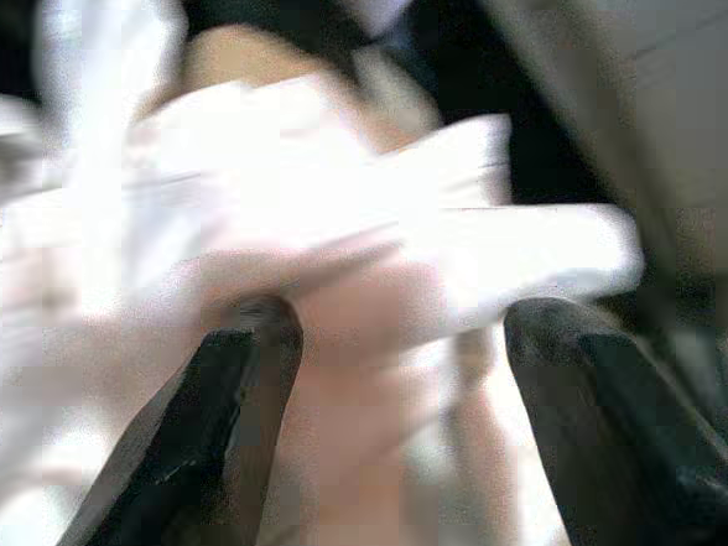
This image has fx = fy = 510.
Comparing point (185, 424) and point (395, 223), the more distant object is point (395, 223).
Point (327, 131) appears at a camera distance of 14.5cm.
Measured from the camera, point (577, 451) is 7.4cm away.
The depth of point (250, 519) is 7.2cm.
